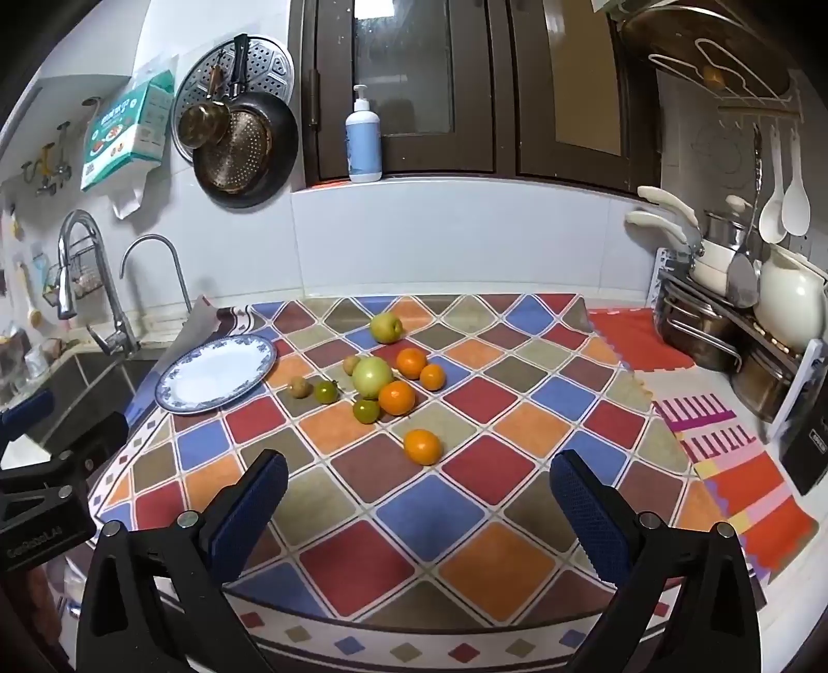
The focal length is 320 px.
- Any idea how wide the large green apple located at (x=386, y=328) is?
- ~0.049 meters.
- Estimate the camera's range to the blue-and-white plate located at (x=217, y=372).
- ~0.432 meters.
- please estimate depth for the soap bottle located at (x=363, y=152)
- ~0.450 meters.
